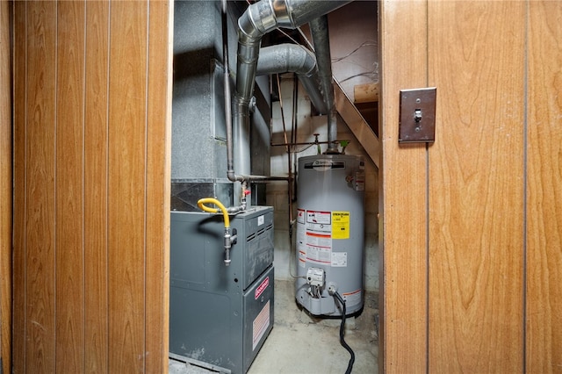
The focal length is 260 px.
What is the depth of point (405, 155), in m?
0.679
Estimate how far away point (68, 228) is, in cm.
90.5
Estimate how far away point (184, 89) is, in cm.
135.9
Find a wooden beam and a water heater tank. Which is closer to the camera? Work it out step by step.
Wooden beam: pixel (356, 124), depth: about 185.1 cm
Water heater tank: pixel (329, 233), depth: about 166.3 cm
Compare the depths: 166.3 < 185.1
Closer to the camera: water heater tank
